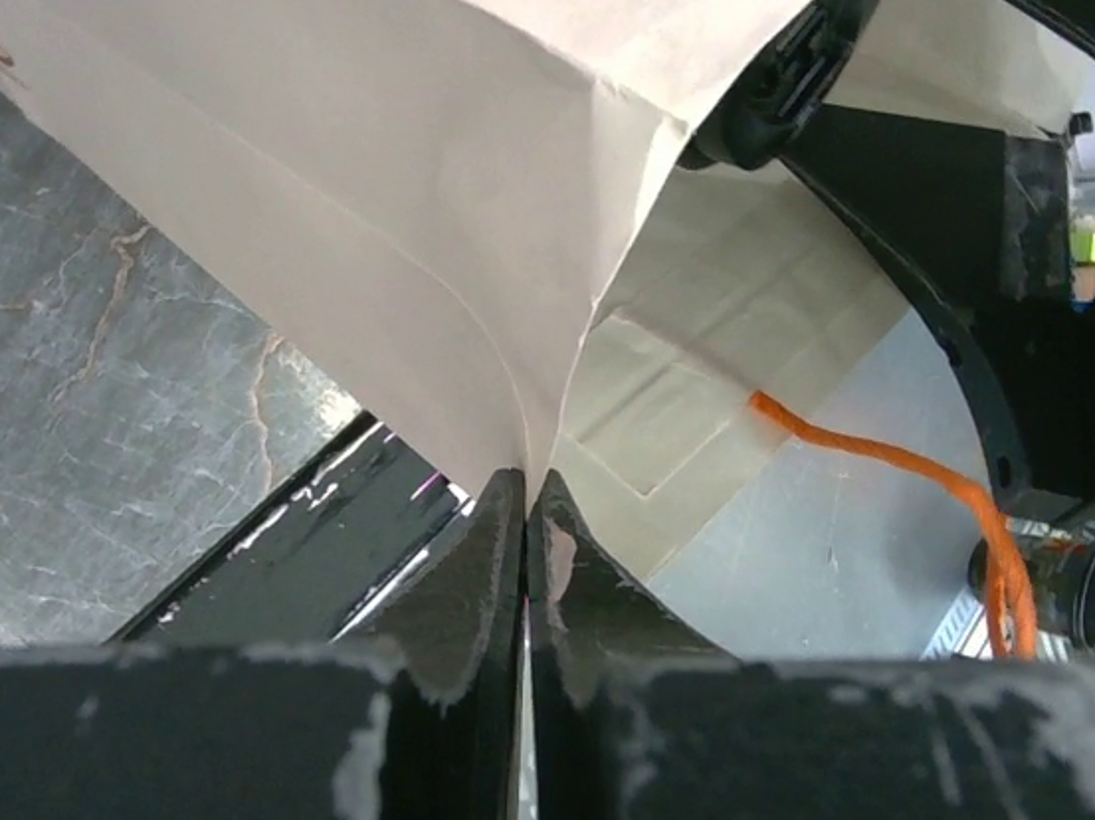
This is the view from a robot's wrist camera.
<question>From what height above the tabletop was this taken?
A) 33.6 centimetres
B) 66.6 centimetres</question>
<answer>A</answer>
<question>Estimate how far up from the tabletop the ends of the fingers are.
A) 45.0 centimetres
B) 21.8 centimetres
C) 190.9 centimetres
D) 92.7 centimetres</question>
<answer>B</answer>
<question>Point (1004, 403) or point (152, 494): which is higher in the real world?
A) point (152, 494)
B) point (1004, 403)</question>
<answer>B</answer>
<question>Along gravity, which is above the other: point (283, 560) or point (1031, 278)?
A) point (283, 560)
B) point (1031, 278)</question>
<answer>B</answer>
